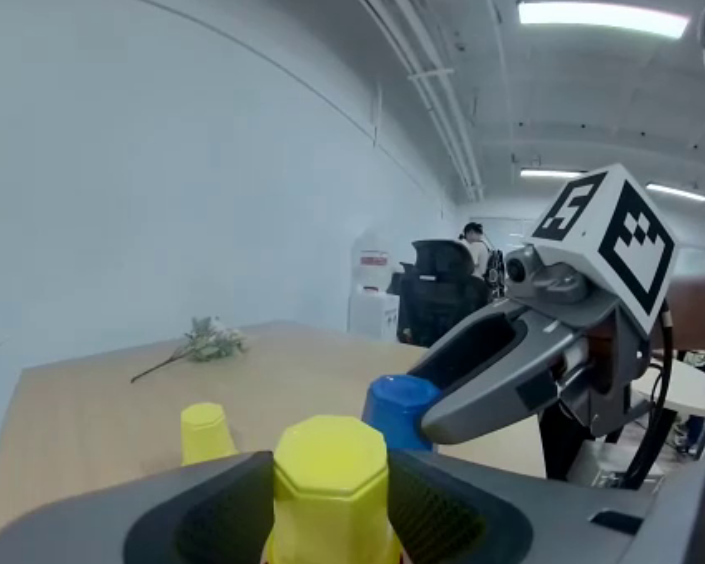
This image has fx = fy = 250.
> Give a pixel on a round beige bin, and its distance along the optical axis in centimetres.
No round beige bin in view.
> Point to a yellow cup, then give the depth in centimetres.
(334,501), 6.5 cm
> In this image, which is closer: pixel (349,254) or pixel (231,150)?
pixel (231,150)
